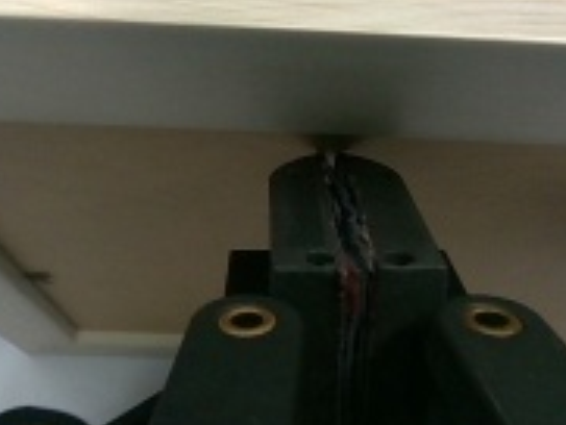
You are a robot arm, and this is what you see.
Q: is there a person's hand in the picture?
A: no, no hand in view
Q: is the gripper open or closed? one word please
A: closed
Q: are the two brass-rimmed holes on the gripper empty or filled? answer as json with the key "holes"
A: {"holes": "empty"}
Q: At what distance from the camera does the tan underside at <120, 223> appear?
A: Roughly 0.163 metres.
